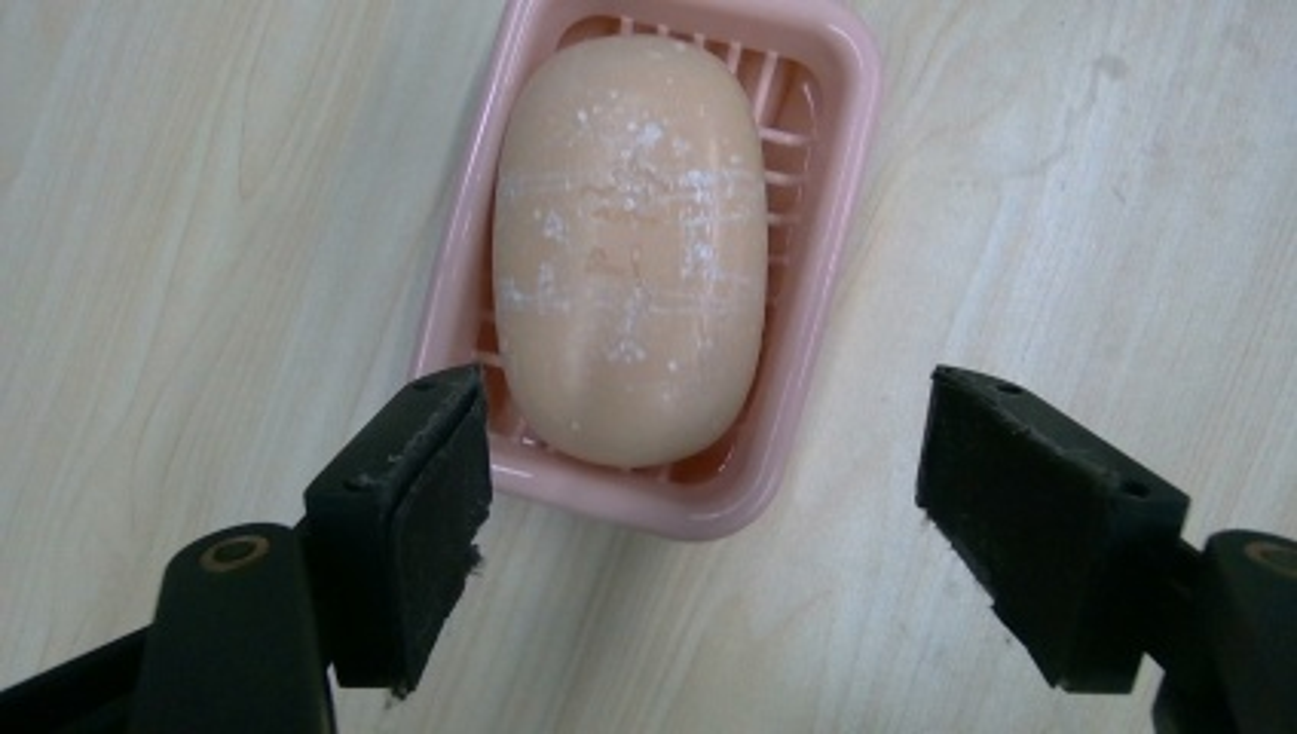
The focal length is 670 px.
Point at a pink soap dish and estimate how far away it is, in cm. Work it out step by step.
Location: (793, 47)
Opposite edges: (457, 192), (830, 289)
Apparent span = sqrt((830 - 457)^2 + (289 - 192)^2) = 385 px
Physical span: about 8.3 cm
Distance = focal length * physical span / apparent span = 670 * 8.3 / 385 = 14.4 cm
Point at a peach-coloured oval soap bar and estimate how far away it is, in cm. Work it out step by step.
Location: (628, 279)
Opposite edges: (494, 252), (766, 252)
Apparent span = 766 - 494 = 272 px
Physical span: about 5.6 cm
Distance = focal length * physical span / apparent span = 670 * 5.6 / 272 = 13.8 cm
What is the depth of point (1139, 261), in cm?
16.9
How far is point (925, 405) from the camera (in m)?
0.170
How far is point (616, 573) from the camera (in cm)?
17.4
